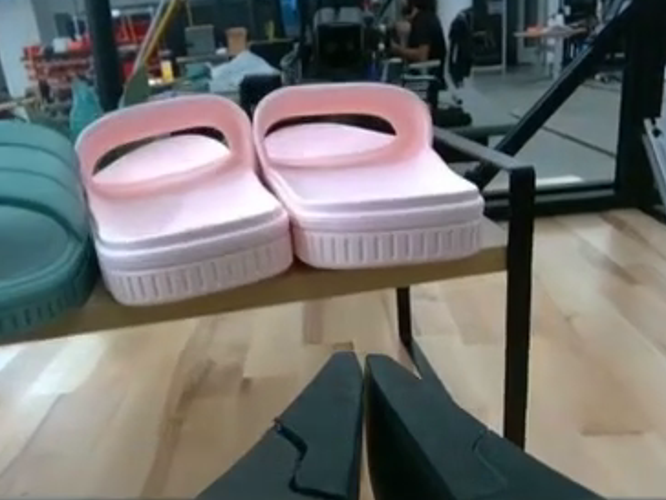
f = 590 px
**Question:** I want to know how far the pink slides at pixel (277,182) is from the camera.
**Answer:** The pink slides at pixel (277,182) sits about 28.8 centimetres away.

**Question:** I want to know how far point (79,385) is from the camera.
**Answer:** Point (79,385) sits about 51.5 centimetres away.

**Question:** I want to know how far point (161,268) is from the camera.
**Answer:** Point (161,268) sits about 23.2 centimetres away.

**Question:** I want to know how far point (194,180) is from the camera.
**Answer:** Point (194,180) sits about 31.1 centimetres away.

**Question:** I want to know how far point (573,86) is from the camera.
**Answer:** Point (573,86) sits about 75.7 centimetres away.

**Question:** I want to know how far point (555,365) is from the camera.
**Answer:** Point (555,365) sits about 48.9 centimetres away.

